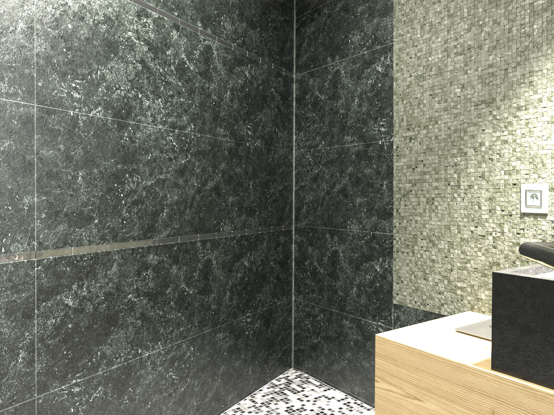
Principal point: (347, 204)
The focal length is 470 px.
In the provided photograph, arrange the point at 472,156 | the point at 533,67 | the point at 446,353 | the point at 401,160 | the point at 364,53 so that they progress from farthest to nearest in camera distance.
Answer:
the point at 364,53, the point at 401,160, the point at 472,156, the point at 533,67, the point at 446,353

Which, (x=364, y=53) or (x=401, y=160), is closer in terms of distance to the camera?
(x=401, y=160)

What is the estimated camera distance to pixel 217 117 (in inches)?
107

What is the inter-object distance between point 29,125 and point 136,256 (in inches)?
28.8

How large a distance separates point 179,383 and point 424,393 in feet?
4.58

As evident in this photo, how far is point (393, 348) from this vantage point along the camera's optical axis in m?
1.86

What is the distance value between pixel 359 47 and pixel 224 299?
1.76 metres

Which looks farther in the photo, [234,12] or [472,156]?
[234,12]

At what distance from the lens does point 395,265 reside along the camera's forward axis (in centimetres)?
273

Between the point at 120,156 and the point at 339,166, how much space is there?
1397 mm

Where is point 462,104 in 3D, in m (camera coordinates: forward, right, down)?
(2.37, 0.57, -0.50)

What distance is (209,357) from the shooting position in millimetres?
2685

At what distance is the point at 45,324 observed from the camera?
1.81 metres

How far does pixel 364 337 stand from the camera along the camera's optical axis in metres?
2.94

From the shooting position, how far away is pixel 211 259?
2691mm

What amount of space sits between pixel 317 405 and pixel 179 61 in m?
2.15

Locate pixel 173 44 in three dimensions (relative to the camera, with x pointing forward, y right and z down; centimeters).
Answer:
(240, -88, -81)

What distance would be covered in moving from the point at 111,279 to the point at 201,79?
1161 millimetres

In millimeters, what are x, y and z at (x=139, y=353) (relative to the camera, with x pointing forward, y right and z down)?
(2222, -981, 704)

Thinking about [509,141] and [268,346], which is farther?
[268,346]

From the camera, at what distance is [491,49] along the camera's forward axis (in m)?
2.25

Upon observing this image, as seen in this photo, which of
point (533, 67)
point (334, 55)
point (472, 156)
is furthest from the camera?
point (334, 55)

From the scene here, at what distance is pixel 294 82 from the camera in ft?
11.6
